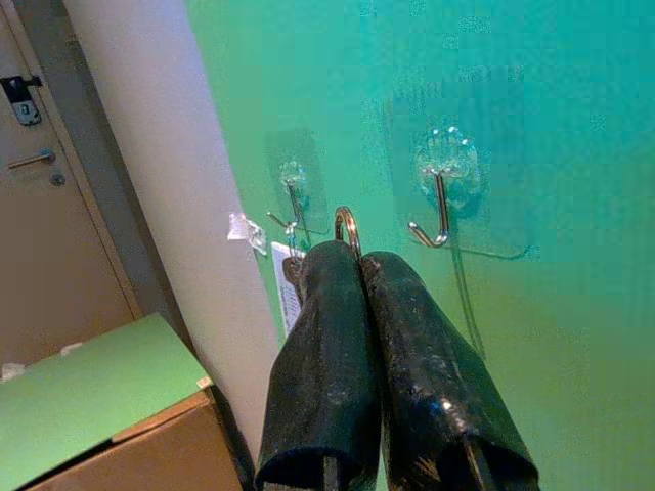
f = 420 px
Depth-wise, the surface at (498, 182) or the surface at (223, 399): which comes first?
The surface at (498, 182)
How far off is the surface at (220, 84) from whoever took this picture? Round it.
~11 inches
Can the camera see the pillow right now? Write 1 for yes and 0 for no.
0
